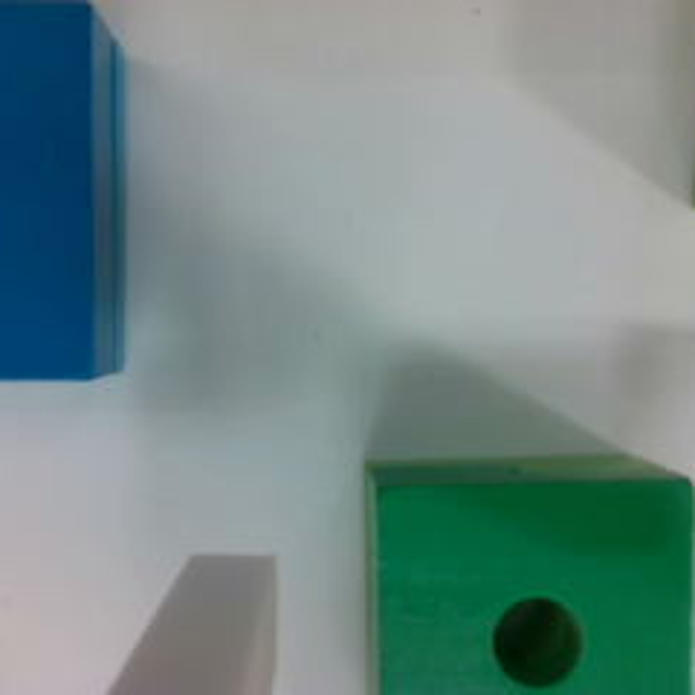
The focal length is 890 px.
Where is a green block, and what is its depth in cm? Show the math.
Position in the image: (528, 577)
Opposite edges: (369, 574), (693, 574)
Apparent size = 693 - 369 = 324 px
Real size ≈ 6.0 cm
Depth = focal length * real size / apparent size = 890 * 6.0 / 324 = 16.5 cm
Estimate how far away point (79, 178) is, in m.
0.162
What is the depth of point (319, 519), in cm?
19.5
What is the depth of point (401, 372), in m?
0.194
